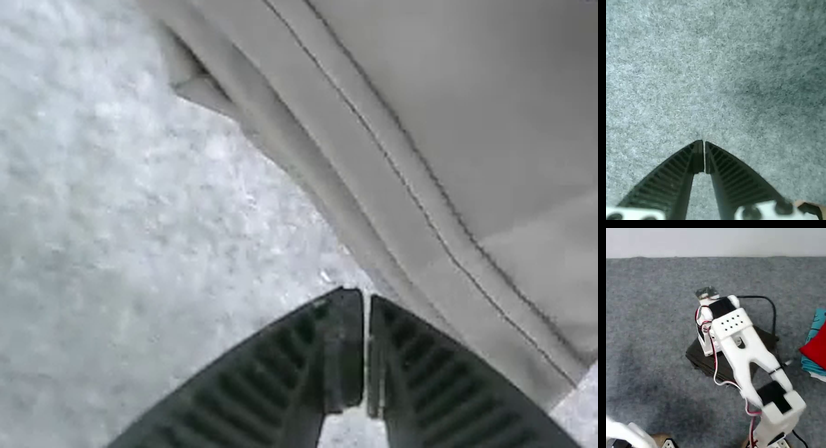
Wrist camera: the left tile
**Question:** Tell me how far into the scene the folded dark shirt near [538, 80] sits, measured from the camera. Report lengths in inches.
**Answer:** 7.3 inches

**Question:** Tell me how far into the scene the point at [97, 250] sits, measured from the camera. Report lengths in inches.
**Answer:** 9.0 inches

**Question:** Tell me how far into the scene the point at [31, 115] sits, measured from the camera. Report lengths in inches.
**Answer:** 8.3 inches

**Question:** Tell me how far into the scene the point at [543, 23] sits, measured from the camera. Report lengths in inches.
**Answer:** 7.0 inches

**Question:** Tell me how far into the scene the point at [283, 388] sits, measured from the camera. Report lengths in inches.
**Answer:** 4.3 inches

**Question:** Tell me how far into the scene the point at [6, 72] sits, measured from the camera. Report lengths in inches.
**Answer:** 8.1 inches

